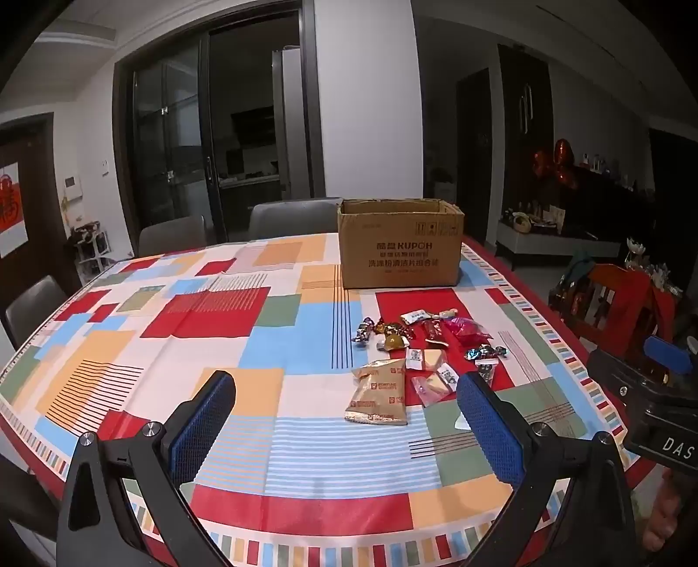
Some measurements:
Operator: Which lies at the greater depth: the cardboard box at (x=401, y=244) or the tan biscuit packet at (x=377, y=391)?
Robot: the cardboard box
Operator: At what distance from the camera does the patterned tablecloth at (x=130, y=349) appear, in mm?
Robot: 379mm
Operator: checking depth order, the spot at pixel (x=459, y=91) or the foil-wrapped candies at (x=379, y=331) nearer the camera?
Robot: the foil-wrapped candies at (x=379, y=331)
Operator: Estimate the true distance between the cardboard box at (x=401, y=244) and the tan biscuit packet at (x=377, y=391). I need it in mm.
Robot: 286mm
